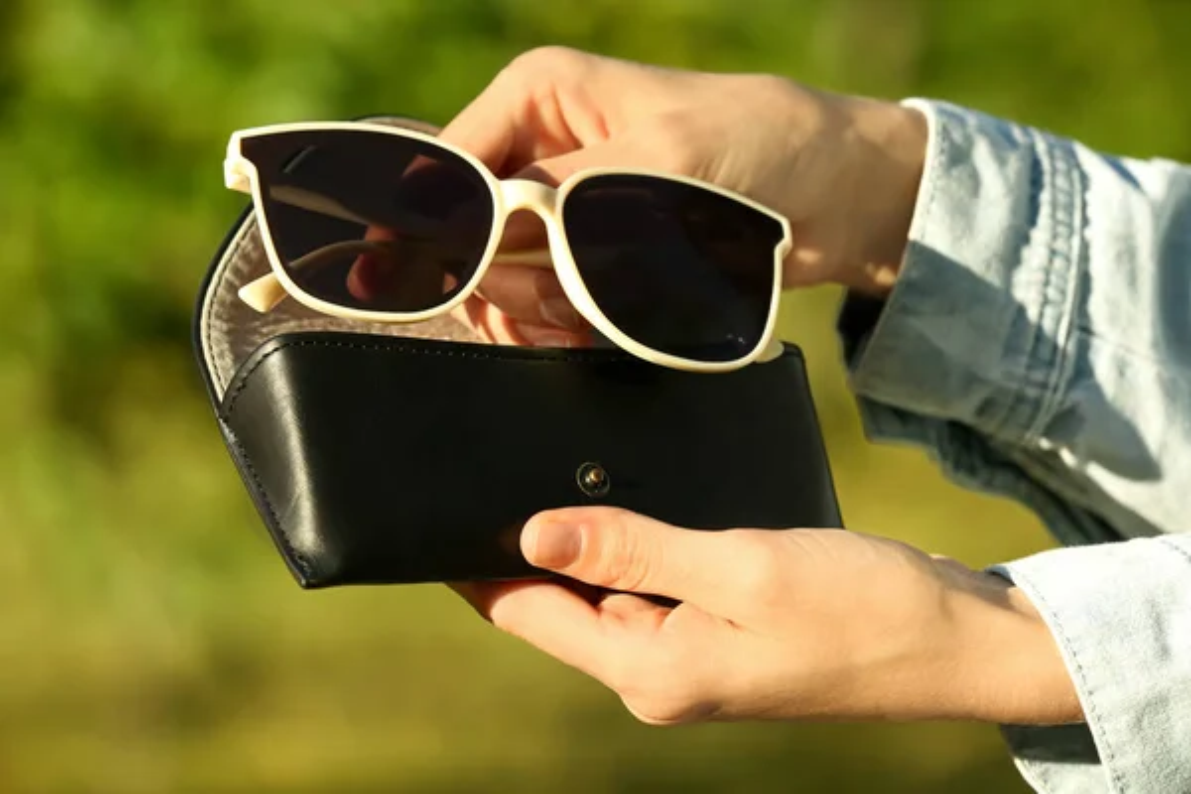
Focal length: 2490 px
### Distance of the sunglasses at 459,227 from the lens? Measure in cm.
Somewhere near 63.8 cm.

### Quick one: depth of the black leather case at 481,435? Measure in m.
0.615 m.

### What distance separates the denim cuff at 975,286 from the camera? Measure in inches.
28.7 in or so.

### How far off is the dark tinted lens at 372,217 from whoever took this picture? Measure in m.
0.629 m from the camera.

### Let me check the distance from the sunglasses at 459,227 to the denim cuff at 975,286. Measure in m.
They're about 0.172 m apart.

